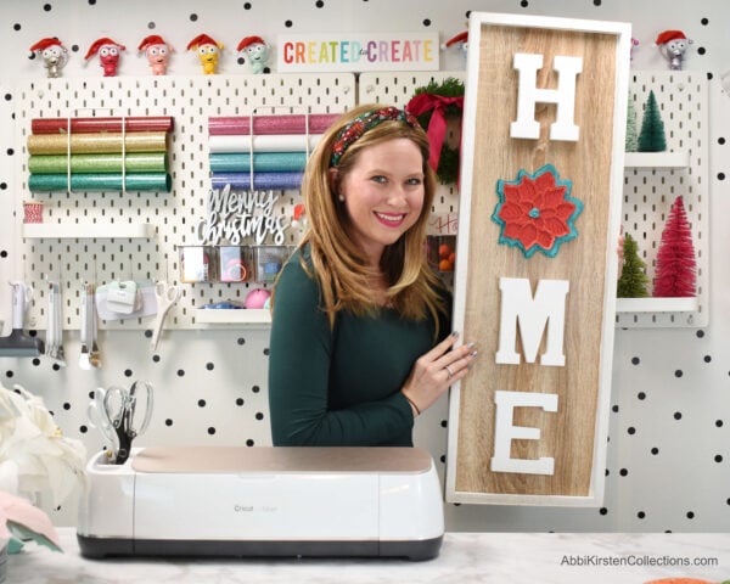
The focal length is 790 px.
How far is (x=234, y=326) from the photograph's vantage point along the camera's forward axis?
2.69m

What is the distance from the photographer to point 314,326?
1853 millimetres

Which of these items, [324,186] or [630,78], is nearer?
[324,186]

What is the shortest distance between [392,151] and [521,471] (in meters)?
0.91

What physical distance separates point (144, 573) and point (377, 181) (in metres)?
1.08

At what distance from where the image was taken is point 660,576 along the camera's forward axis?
1.17 m

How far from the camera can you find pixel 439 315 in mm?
2176

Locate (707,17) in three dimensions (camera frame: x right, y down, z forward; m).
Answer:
(1.16, -0.93, 2.67)

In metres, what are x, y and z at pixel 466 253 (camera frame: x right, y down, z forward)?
(0.27, -0.10, 2.07)

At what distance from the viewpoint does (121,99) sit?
2686 millimetres

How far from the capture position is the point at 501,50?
6.62 ft

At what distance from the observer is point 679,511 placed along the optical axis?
8.85ft

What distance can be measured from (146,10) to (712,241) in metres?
2.08

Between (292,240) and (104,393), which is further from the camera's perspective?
(292,240)

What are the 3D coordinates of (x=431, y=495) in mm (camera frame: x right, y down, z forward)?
(107, 328, 1270)

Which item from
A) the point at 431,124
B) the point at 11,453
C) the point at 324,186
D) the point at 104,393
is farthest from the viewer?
the point at 431,124

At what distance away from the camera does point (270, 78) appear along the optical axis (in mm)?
2645

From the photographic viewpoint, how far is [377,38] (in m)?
2.64

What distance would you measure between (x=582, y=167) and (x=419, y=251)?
1.56 feet

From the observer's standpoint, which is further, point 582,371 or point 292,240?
point 292,240

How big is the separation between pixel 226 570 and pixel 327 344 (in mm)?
745

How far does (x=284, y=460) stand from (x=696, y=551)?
685 millimetres

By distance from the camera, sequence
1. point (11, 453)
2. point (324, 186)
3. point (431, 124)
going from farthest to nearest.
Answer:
point (431, 124) > point (324, 186) > point (11, 453)
